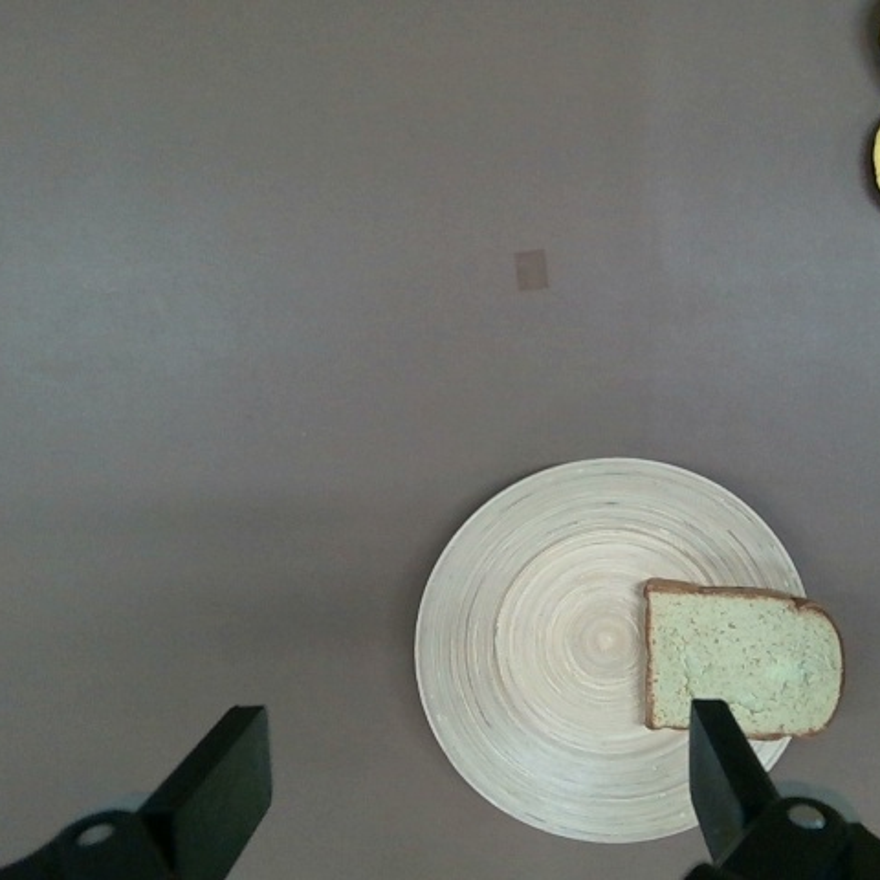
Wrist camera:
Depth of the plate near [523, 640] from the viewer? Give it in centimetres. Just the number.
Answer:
56.8
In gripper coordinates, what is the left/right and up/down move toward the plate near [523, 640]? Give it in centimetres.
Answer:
0.6 to the right and 12.7 down
